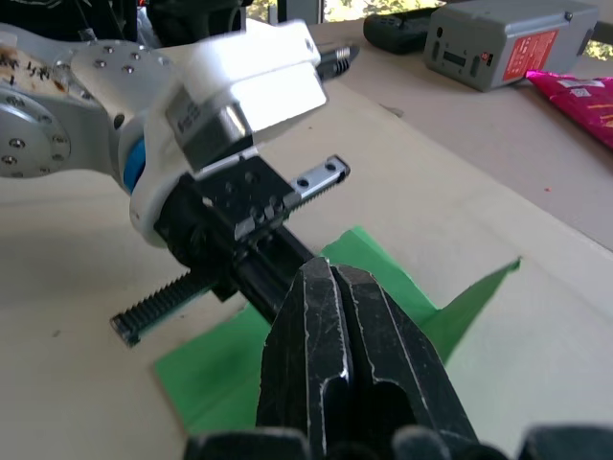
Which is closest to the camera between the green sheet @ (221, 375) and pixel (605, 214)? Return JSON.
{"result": "green sheet @ (221, 375)"}
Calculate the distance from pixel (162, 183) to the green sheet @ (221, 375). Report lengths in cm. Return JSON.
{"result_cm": 9.7}
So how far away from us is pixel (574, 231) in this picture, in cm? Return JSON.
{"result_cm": 26.2}
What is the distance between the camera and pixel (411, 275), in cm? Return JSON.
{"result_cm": 22.9}
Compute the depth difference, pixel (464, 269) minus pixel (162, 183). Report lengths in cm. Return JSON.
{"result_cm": 9.1}
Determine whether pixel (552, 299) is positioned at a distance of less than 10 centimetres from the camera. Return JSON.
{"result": false}
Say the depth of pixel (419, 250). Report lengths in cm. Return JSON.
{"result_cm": 24.6}
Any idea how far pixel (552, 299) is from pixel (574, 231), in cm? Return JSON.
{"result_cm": 7.6}
